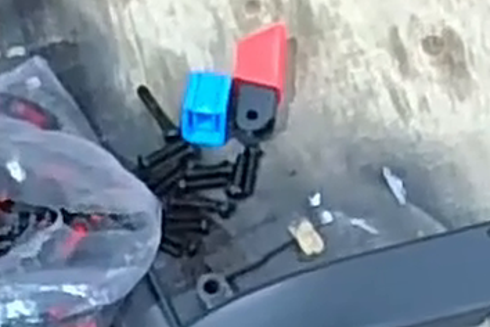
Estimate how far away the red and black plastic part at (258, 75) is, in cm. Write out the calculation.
Opposite edges: (262, 27), (261, 141)
True span ≈ 7.8 cm
Apparent span = √((262 - 261)² + (141 - 27)²) = 114 px
Focal length ≈ 1040 px
Distance from the camera = focal length × true span / apparent span = 1040 × 7.8 / 114 = 71.2 cm
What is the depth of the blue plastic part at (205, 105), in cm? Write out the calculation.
Opposite edges: (207, 71), (204, 148)
True span ≈ 5.2 cm
Apparent span = √((207 - 204)² + (148 - 71)²) = 77 px
Distance from the camera = focal length × true span / apparent span = 1040 × 5.2 / 77 = 70.2 cm
